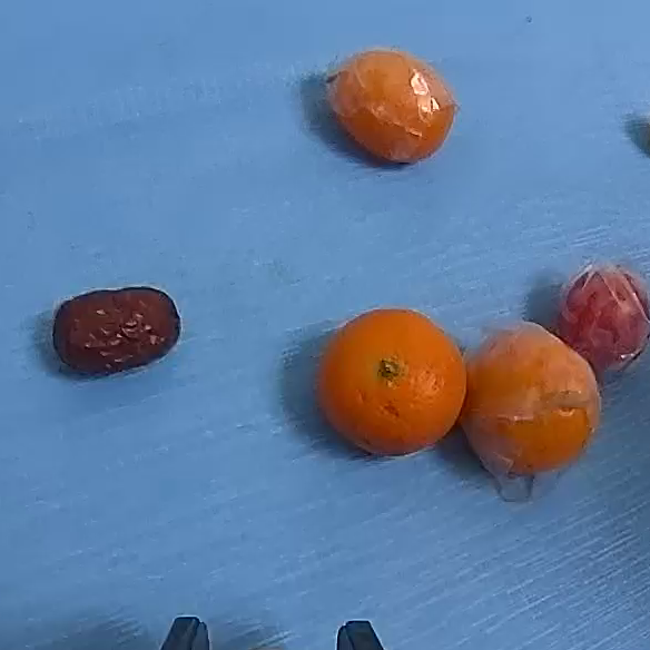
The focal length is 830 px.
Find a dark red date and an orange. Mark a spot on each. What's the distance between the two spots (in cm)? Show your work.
Dark red date: pixel (112, 331), depth ≈ 20.0 cm
Orange: pixel (391, 381), depth ≈ 19.9 cm
Gap in the image plane ≈ 6.9 cm
Depth gap = 20.0 - 19.9 = 0.1 cm
Distance = √(gap in the image plane² + depth gap²) = √(6.9² + 0.1²) = 6.9 cm
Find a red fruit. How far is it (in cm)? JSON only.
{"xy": [608, 315], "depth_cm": 22.8}
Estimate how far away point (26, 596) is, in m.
0.184
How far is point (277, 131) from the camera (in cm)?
25.4
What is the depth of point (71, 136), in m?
0.237
